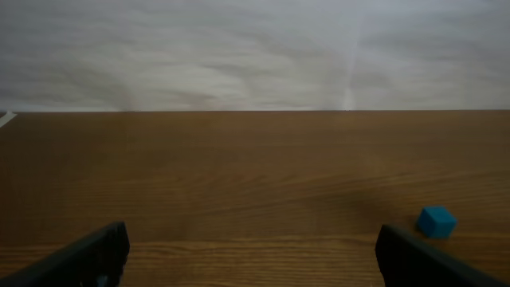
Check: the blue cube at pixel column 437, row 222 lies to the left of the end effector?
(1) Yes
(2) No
2
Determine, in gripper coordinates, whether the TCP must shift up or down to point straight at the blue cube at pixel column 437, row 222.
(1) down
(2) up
1
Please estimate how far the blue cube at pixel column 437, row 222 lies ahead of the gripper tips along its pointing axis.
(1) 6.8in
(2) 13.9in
1
